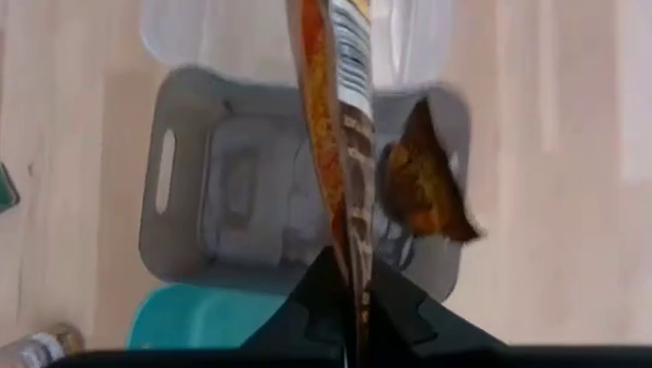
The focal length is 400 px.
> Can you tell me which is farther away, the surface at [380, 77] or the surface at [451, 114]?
The surface at [380, 77].
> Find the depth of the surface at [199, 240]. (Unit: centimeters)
Approximately 32.0 centimeters.
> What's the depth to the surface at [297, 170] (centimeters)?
Approximately 32.5 centimeters.
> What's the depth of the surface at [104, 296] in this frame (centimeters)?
Approximately 32.3 centimeters.
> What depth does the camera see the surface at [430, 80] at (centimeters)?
Approximately 32.9 centimeters.
